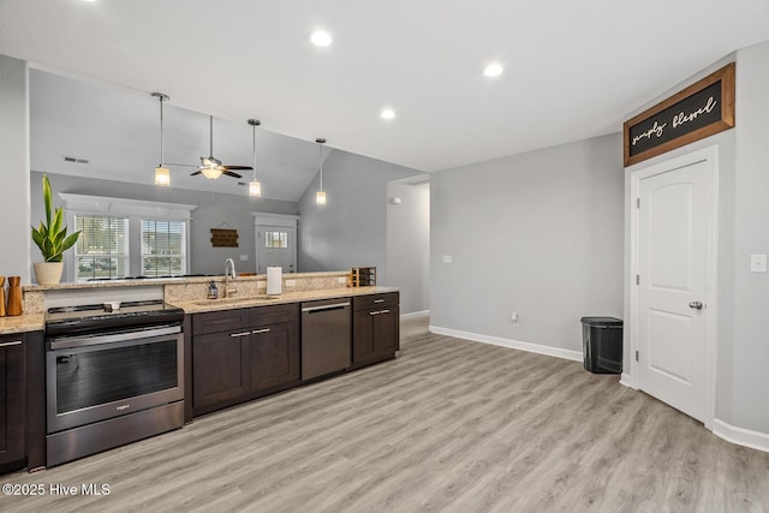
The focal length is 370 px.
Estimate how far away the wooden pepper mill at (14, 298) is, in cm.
255.3
